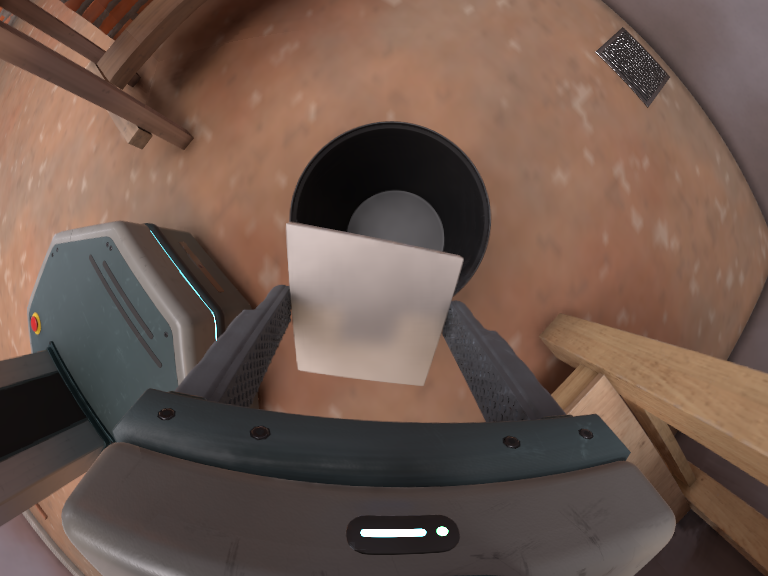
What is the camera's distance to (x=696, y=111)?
573mm

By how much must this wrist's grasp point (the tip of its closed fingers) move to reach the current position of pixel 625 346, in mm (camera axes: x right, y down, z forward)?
(345, 67, 168)

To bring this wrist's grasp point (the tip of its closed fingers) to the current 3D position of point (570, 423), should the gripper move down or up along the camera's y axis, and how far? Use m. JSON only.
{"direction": "down", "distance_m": 0.023}

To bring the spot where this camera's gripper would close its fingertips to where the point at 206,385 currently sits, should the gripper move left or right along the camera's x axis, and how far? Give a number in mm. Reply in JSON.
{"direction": "left", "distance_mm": 47}

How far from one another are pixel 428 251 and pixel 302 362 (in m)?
0.106

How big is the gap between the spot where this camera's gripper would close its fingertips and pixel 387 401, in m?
0.507

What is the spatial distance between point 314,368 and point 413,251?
9.8 cm

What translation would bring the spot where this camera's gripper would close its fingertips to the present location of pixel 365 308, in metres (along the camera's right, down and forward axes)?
(-0.002, -0.002, -0.009)

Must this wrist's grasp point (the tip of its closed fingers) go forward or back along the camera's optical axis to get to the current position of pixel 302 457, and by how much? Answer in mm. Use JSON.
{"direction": "back", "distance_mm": 147}

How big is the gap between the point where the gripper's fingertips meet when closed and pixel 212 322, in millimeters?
388

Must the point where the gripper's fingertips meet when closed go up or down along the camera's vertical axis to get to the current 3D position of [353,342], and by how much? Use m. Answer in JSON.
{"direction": "down", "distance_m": 0.019}

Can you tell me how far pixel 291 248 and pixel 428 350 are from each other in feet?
0.347

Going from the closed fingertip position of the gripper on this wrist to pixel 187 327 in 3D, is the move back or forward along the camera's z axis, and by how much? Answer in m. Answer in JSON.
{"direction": "forward", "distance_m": 0.216}

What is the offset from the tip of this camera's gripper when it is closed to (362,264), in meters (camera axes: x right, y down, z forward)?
(-0.003, -0.028, -0.017)

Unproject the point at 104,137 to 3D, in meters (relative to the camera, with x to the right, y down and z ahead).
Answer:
(-0.840, -0.452, 0.682)

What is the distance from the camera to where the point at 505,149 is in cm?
62.4

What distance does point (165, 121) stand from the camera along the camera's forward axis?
54.7 cm

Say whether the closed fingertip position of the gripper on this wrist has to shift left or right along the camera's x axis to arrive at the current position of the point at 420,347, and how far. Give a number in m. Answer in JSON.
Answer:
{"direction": "right", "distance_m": 0.033}

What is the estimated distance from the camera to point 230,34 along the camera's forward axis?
0.645 m

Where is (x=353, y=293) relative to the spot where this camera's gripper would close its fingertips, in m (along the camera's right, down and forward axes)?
(-0.009, -0.011, -0.012)
